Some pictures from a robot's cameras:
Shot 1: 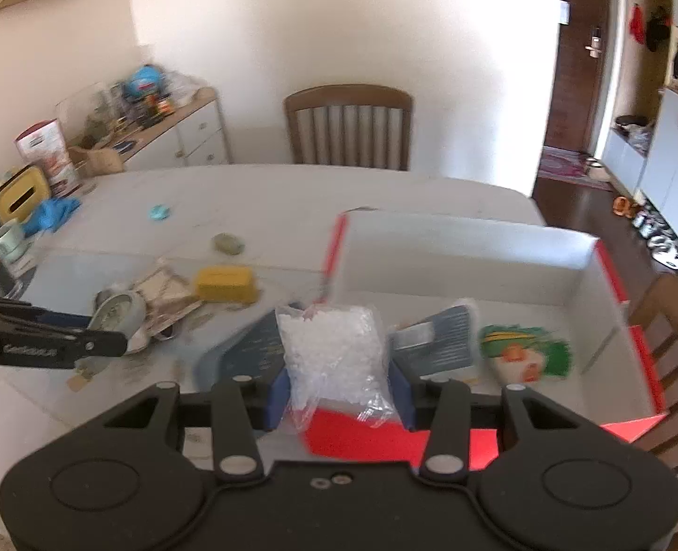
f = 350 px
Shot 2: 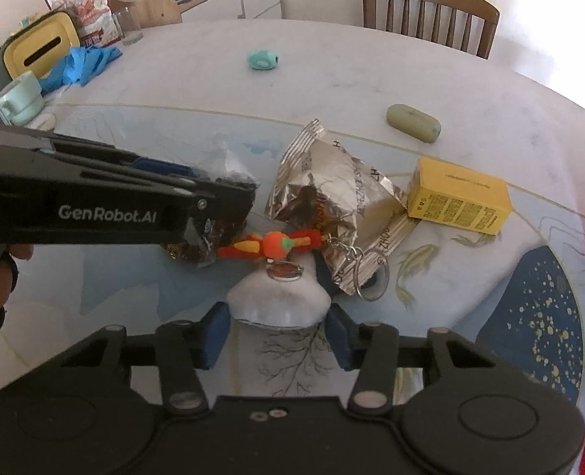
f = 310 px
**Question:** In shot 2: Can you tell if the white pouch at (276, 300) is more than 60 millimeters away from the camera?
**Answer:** Yes

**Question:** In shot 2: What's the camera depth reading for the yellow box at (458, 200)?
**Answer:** Roughly 180 millimeters

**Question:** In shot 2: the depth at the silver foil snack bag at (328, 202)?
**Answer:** Roughly 168 millimeters

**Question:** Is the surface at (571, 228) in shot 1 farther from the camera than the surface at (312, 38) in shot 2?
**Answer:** Yes

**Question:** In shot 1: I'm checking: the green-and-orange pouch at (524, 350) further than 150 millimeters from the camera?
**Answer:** Yes

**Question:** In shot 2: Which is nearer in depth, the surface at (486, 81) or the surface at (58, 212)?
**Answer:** The surface at (58, 212)

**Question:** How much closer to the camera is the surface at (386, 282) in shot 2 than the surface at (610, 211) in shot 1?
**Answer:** 1664 millimeters

